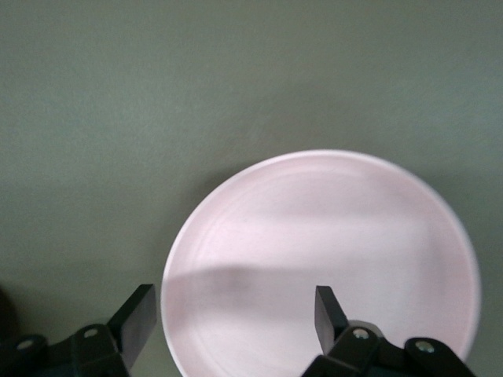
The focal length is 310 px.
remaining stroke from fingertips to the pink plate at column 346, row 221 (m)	0.05
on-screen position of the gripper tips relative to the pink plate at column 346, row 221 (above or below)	below
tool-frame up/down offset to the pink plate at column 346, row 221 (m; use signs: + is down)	-0.04
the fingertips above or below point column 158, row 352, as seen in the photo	above
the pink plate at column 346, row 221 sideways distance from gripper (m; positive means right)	0.08
